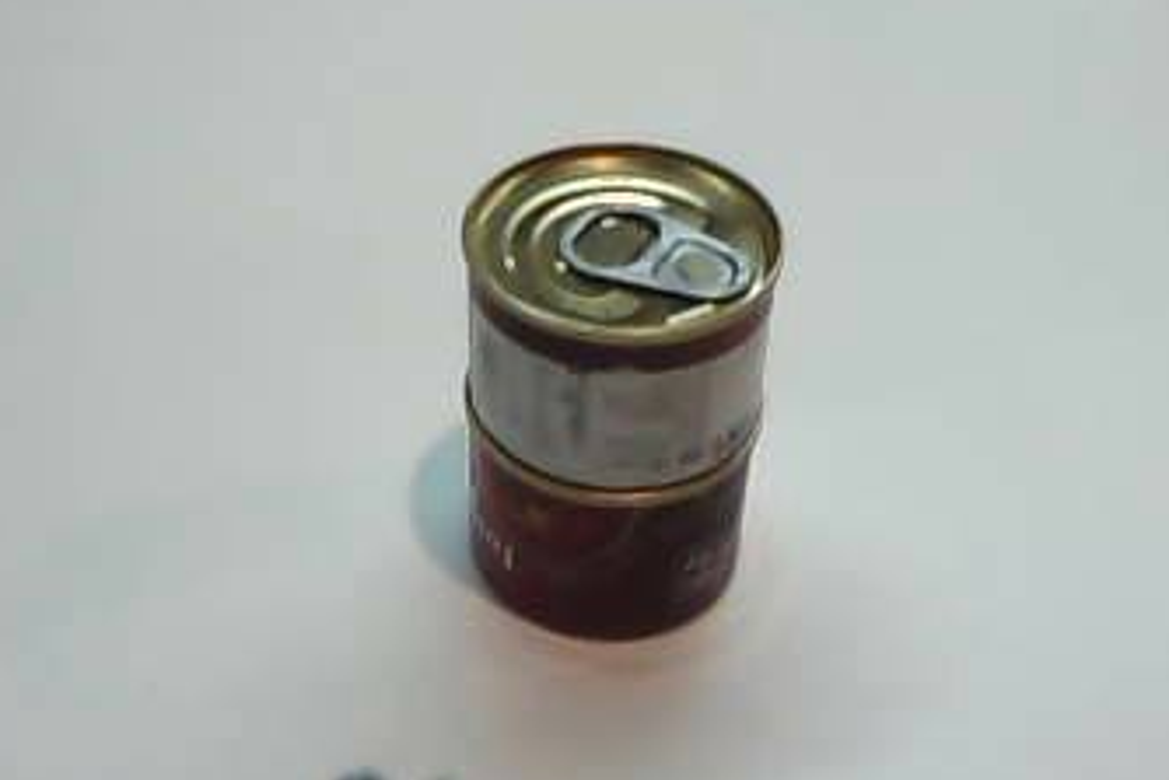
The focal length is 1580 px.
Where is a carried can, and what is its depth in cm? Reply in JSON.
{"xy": [617, 260], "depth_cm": 26.0}
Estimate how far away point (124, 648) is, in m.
0.283
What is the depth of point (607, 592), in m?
0.281
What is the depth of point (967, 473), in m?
0.324
